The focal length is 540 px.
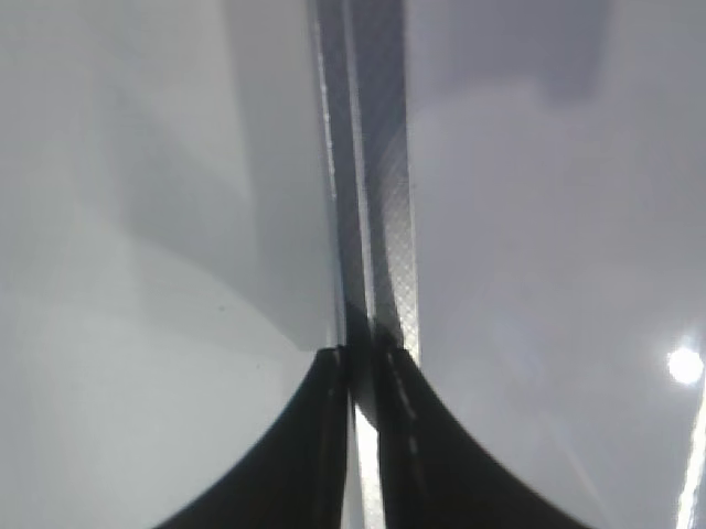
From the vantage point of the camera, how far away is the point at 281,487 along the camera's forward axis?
0.07m

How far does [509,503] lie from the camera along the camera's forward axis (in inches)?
2.59

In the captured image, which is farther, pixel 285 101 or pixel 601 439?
pixel 601 439

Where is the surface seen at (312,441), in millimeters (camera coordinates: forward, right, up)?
(81, -6, -29)

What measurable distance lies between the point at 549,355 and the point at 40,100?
0.15 meters

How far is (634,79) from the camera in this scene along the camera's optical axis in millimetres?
140

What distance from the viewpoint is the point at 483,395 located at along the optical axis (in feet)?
0.55

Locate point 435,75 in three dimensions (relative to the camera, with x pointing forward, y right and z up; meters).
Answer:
(0.134, 0.020, 0.042)

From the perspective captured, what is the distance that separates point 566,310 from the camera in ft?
0.53

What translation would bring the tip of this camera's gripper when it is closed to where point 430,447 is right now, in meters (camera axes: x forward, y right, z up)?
(-0.041, 0.009, 0.002)

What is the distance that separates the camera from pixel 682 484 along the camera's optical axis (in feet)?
0.62

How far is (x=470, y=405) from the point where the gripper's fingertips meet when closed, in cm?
6.1

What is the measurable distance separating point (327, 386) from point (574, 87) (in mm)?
99

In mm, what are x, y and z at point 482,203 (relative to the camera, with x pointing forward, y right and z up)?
(147, 35, 12)

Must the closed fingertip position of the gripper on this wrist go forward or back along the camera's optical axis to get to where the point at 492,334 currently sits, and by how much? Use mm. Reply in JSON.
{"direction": "forward", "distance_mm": 41}

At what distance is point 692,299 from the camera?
16.5 cm

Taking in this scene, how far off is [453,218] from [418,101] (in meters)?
0.03

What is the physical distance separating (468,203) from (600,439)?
96 mm

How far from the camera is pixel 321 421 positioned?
87 mm

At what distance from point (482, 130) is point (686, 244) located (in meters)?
0.07

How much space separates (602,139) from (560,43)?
28 mm

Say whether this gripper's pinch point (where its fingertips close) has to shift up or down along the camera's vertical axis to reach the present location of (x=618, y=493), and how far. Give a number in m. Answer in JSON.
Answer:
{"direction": "down", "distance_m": 0.053}

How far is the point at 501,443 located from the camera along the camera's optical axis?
17.3 centimetres
